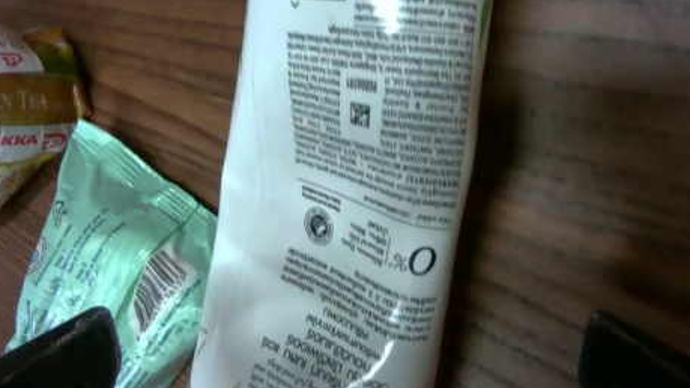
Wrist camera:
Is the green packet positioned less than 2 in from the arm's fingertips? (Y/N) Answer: N
